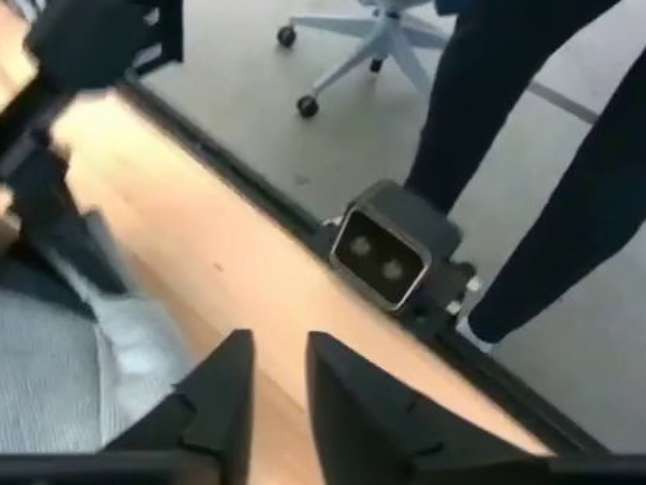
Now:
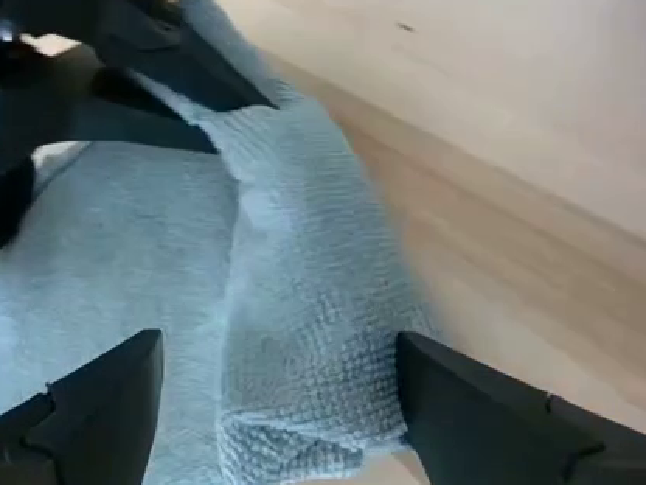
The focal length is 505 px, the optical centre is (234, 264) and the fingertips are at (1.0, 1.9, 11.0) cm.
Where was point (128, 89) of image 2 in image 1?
[38, 261]
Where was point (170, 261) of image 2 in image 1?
[32, 390]
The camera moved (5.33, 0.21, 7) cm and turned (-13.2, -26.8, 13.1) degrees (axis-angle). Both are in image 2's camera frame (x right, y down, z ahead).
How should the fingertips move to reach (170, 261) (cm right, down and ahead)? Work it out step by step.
Match in image 1: (32, 390)
Lens distortion: small
Without the rotation = (32, 390) rotated by (13.2, 26.8, -13.1) degrees = (297, 279)
Parallax in x = 297 - 170 = 127 px
Pixels from centre = 297 - 234 = 63 px
Depth = (focal length * move right - pixels from centre * move ahead) / parallax = (505 * 5.33 - 63 * 7) / 127 = (2691.65 - 441) / 127 = 2250.65 / 127 = 17.7 cm
Right of the camera = (x - centre x) * depth / focal length = (170 - 234) * 17.7 / 505 = -2.2 cm
Down from the camera = (y - centre y) * depth / focal length = (261 - 264) * 17.7 / 505 = -0.1 cm
Offset = (right, down, depth) - fingertips = (-2.2, -0.1, 17.7) - (1.0, 1.9, 11.0) = (-3.2, -2.0, 6.7) cm
Is that point where the fingertips would close? no
